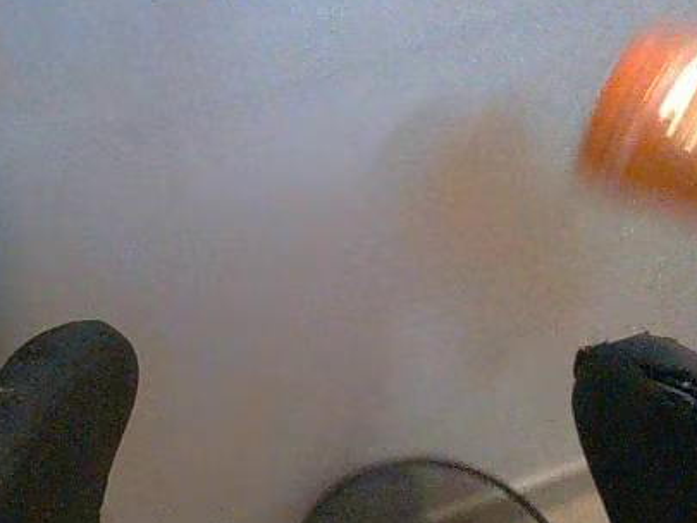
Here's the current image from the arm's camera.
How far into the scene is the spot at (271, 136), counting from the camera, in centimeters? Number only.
38

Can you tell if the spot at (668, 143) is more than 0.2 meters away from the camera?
yes

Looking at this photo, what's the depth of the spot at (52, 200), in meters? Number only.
0.36

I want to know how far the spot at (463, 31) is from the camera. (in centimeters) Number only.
38

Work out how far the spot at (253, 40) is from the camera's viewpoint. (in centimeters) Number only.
34

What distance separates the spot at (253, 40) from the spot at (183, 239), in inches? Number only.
5

